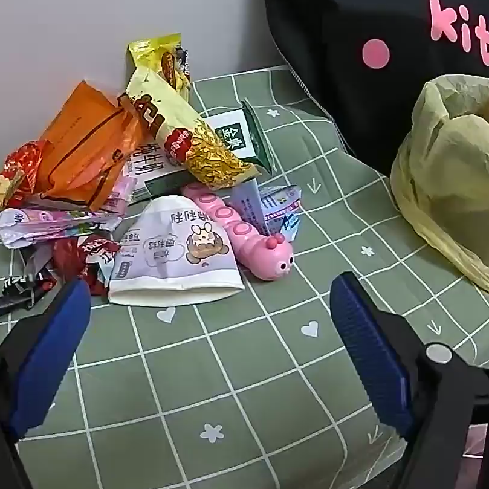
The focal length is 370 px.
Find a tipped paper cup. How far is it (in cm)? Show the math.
Position in the image: (173, 252)
Edges: (114, 257), (230, 243)
Size in pixels = √((230 − 114)² + (257 − 243)²) = 117 px
Actual size ≈ 8.6 cm
Distance = focal length × actual size / size in pixels = 370 × 8.6 / 117 = 27.2 cm
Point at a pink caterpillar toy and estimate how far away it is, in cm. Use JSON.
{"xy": [243, 234], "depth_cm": 27.7}
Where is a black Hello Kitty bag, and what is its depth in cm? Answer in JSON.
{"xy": [423, 42], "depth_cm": 28.1}
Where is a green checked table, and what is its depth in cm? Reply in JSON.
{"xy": [212, 381], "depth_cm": 19.6}
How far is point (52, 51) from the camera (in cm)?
28.3
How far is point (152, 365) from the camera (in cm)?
20.4
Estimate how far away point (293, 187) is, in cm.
29.3
